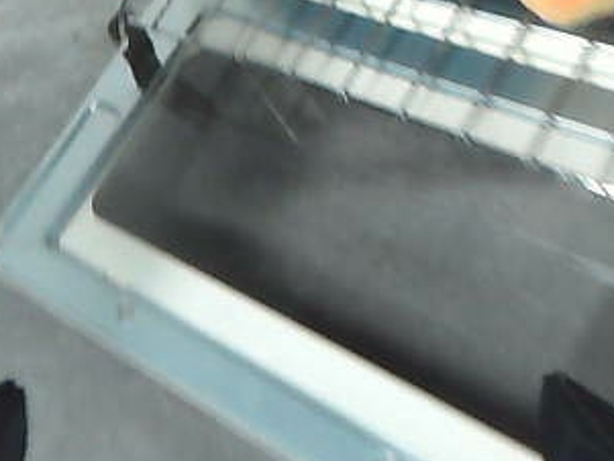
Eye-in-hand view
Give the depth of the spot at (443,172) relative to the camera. 371 millimeters from the camera.
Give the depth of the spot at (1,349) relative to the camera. 417 millimeters from the camera.
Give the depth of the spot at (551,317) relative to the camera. 334 millimeters from the camera.
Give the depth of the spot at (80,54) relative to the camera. 472 millimeters from the camera.
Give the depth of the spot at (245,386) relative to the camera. 322 millimeters from the camera.
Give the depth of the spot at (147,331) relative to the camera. 346 millimeters from the camera.
